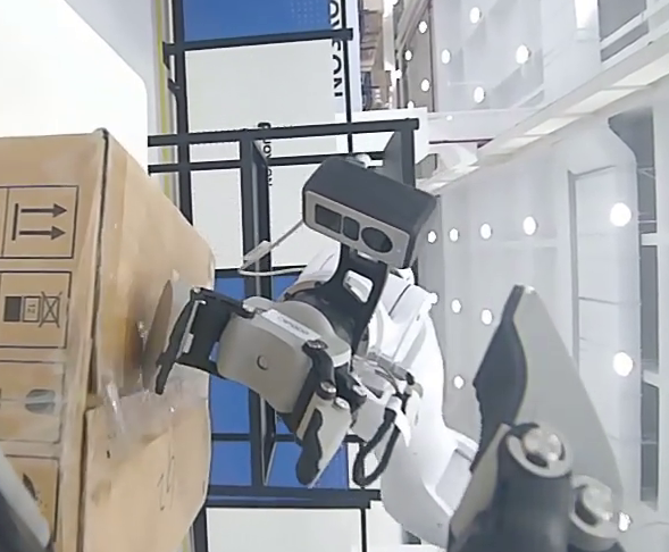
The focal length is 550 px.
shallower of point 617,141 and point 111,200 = Point 111,200
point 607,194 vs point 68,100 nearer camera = Point 68,100
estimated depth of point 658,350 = 516cm
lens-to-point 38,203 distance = 22cm
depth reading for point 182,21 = 323cm
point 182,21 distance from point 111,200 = 348cm
